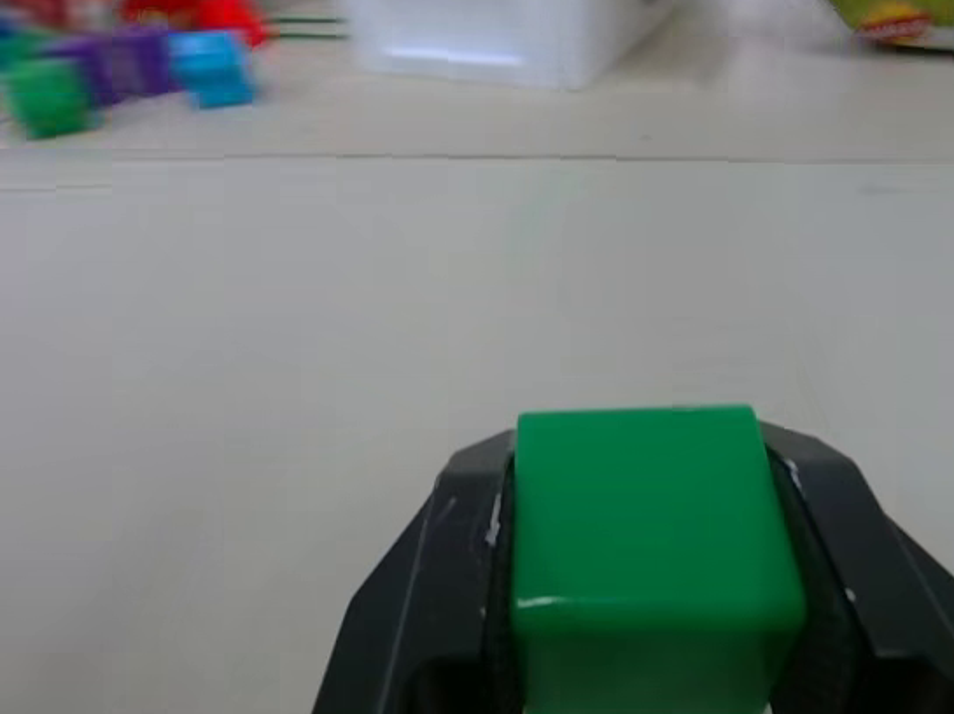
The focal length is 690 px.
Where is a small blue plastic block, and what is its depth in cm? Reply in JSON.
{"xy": [207, 58], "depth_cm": 37.2}
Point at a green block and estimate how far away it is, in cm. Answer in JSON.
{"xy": [659, 601], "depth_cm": 6.5}
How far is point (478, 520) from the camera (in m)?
0.067
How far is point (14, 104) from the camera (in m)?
0.361
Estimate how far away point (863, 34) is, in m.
0.359
